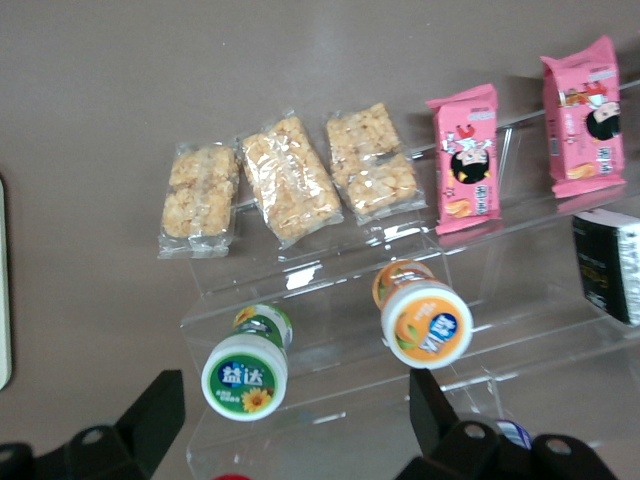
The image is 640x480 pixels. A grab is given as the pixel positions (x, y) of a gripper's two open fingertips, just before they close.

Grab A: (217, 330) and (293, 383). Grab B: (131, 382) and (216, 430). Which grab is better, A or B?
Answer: A

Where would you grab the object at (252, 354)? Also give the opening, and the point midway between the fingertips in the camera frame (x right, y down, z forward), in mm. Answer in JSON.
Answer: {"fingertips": [[202, 342], [301, 381]], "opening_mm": 76, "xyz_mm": [-52, 88, 276]}

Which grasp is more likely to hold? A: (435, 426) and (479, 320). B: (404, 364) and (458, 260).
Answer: B

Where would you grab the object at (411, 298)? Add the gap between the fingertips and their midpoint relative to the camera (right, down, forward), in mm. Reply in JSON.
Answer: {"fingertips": [[371, 339], [464, 281]], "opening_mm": 76, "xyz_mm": [64, 49, 268]}

